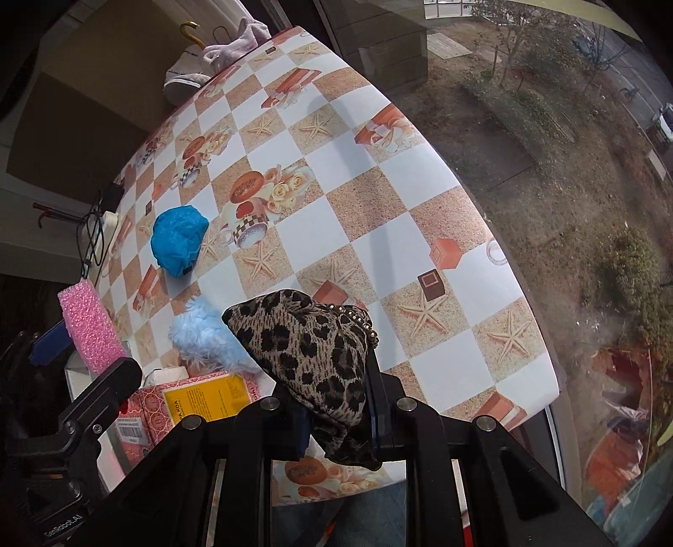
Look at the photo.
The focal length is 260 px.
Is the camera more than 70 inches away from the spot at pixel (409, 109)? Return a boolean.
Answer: False
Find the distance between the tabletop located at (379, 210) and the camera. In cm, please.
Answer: Roughly 25.0 centimetres.
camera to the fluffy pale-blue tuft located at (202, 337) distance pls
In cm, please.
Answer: 24.3 centimetres from the camera.
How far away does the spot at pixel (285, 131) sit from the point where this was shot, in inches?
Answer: Estimated at 11.5 inches.
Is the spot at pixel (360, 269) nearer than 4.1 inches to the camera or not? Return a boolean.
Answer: False
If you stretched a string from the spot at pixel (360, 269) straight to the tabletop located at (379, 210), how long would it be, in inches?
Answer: Just about 2.5 inches.
